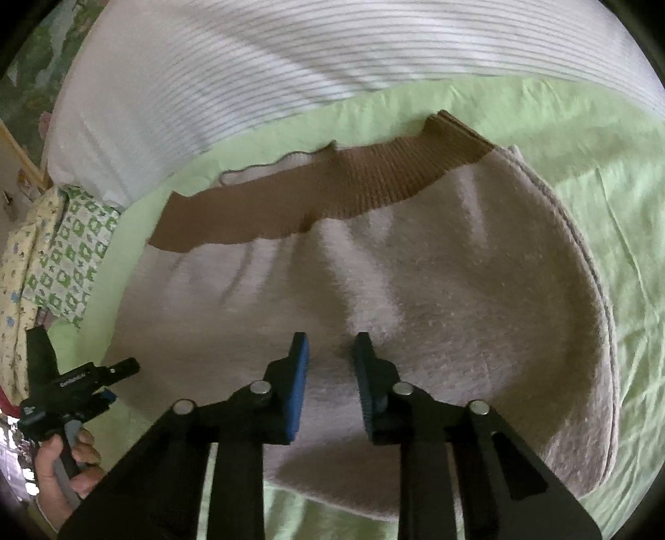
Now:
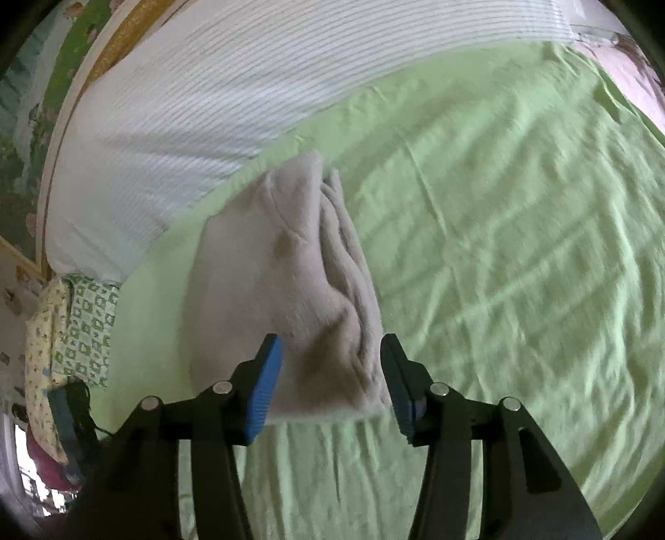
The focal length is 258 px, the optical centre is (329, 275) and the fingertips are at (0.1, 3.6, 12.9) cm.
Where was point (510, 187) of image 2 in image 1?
out of view
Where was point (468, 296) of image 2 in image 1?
[653, 373]
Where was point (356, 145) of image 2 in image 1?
[530, 135]
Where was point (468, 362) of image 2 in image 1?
[637, 438]
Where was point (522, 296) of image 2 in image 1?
out of view
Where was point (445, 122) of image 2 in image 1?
[626, 165]
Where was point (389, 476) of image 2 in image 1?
out of view
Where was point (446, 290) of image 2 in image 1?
[641, 361]
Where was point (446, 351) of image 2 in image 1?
[629, 426]
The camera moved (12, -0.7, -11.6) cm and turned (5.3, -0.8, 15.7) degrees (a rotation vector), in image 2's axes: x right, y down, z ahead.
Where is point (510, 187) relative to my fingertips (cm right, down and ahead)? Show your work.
Same point in image 1: out of view, so can't triangulate
Estimated depth ~ 15.9 cm
Right of the camera ~ 14.4 cm
Down from the camera ~ -7.0 cm
Offset = (right, down, depth) - fingertips = (14.4, -7.0, 15.9) - (0.1, 3.6, 12.9) = (14.3, -10.6, 3.0) cm
Would closing now pinch that exact spot? no
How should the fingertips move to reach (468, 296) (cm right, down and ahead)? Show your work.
Same point in image 1: (653, 373)
Lens distortion: too large to triangulate
Estimated depth ~ 15.1 cm
Right of the camera ~ 9.2 cm
Down from the camera ~ 1.4 cm
Offset = (right, down, depth) - fingertips = (9.2, 1.4, 15.1) - (0.1, 3.6, 12.9) = (9.1, -2.2, 2.2) cm
Would closing now pinch that exact spot? no
